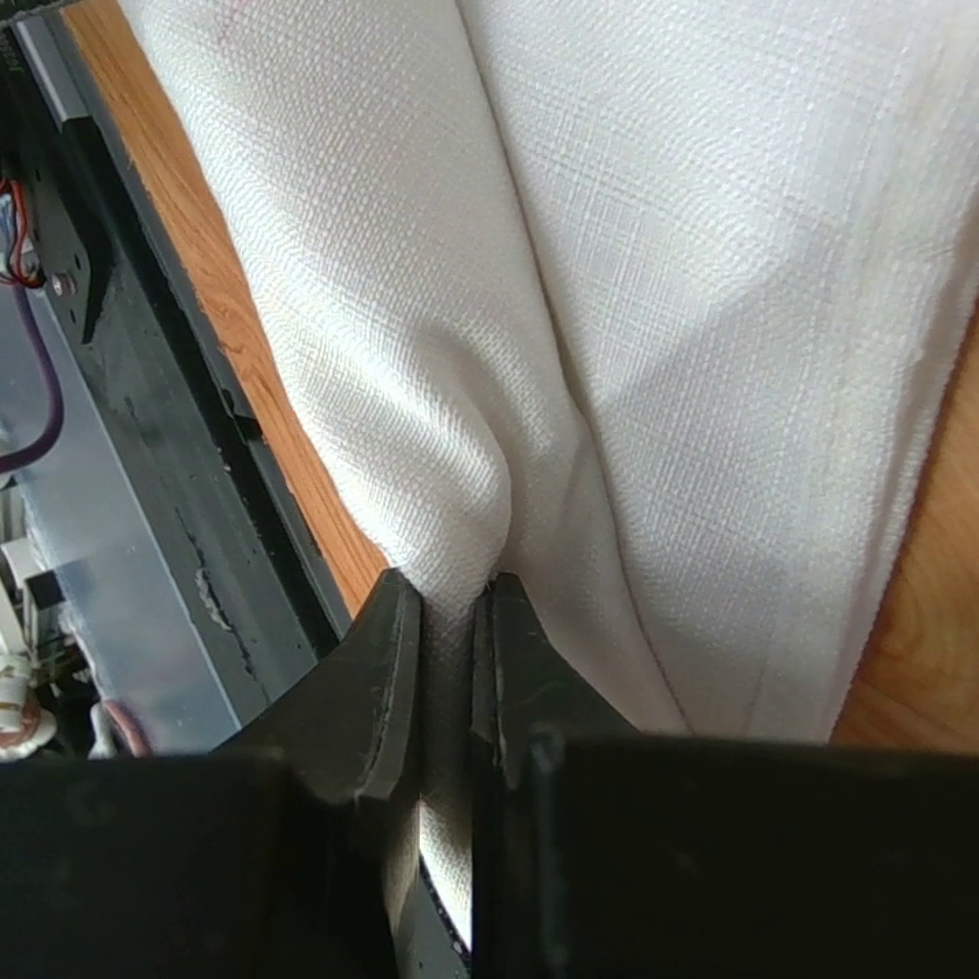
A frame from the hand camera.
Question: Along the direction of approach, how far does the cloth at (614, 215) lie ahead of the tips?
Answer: 2.7 centimetres

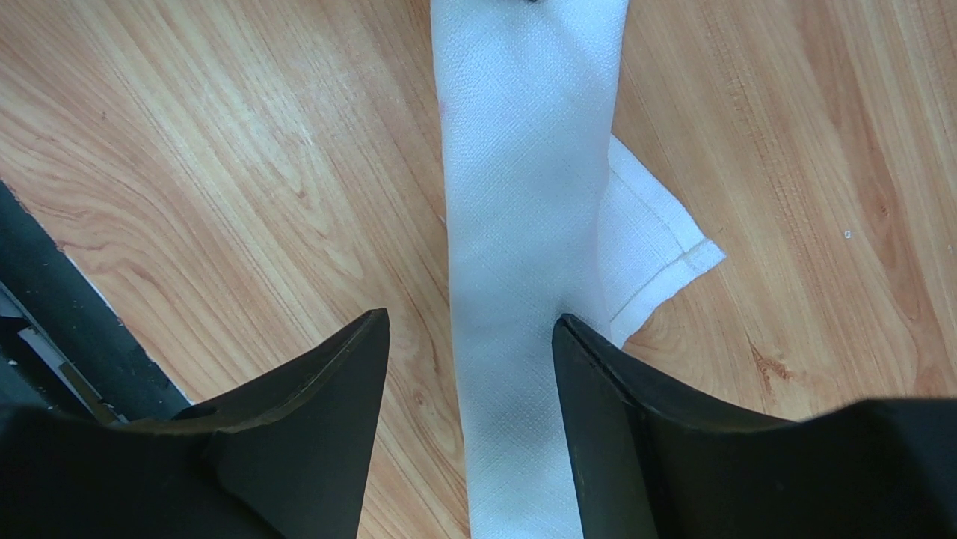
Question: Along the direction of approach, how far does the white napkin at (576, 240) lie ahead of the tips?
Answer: 2.1 centimetres

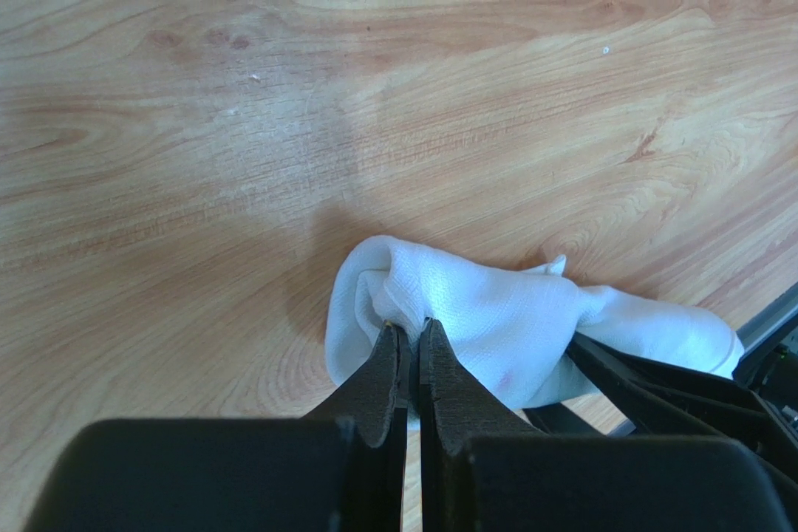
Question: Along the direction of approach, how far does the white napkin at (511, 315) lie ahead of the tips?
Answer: 1.9 centimetres

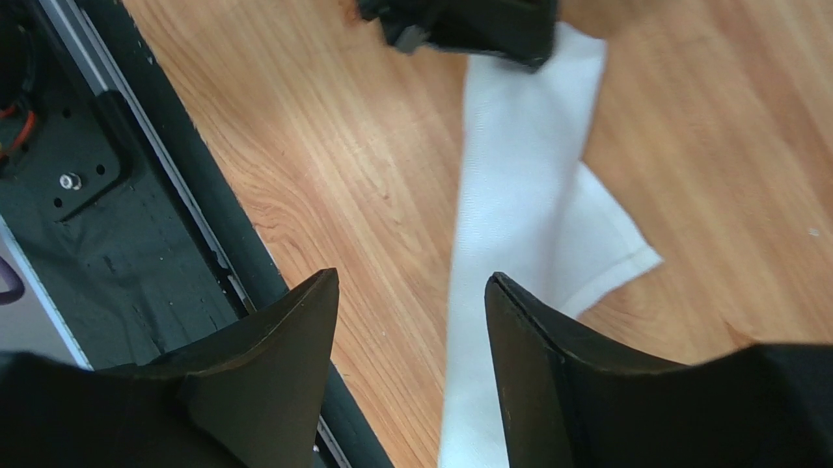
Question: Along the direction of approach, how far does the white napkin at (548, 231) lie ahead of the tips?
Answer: 5.6 centimetres

